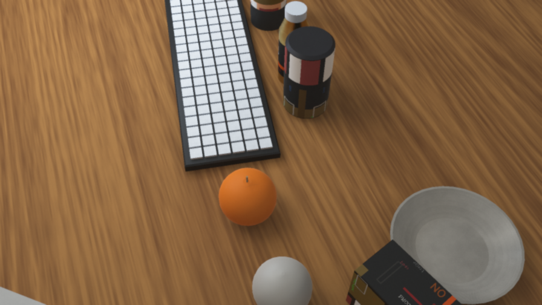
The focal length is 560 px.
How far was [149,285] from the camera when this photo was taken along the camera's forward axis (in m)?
0.660

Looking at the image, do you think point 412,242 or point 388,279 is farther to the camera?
point 412,242

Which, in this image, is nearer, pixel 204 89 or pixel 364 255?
pixel 364 255

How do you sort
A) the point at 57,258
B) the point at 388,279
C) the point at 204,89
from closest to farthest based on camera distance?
the point at 388,279, the point at 57,258, the point at 204,89

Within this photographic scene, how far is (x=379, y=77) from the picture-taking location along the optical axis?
2.857 ft

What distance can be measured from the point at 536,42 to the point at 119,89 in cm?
67.3

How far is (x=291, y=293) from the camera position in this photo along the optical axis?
59.3cm

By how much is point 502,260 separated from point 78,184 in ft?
1.777

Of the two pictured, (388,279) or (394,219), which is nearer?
(388,279)

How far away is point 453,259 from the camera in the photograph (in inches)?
26.76

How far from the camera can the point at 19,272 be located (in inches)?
26.31

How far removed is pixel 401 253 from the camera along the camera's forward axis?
23.56 inches

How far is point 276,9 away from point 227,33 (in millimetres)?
87

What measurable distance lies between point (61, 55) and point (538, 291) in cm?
75.5

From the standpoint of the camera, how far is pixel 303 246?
27.27 inches

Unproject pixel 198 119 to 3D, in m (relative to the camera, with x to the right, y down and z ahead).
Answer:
(-0.103, -0.047, 0.797)

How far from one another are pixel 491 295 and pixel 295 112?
1.150 ft

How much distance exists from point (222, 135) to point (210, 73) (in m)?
0.123

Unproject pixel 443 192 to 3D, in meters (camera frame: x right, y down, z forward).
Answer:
(0.219, 0.050, 0.717)

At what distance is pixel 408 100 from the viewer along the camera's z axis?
0.842 metres

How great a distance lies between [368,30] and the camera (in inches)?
36.90

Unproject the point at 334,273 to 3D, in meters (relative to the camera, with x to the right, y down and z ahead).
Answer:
(0.076, 0.144, 0.672)

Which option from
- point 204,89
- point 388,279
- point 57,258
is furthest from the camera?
point 204,89
